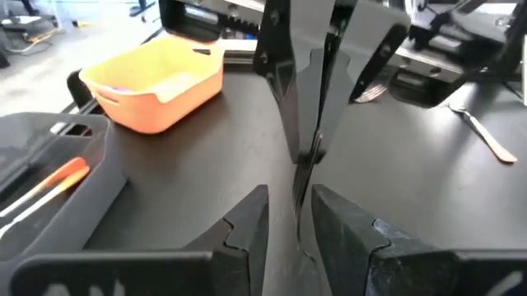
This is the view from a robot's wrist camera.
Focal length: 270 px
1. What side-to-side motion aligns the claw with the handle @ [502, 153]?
right 30.8 cm
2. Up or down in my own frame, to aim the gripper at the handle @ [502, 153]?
down
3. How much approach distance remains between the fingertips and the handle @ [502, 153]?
~23.8 cm
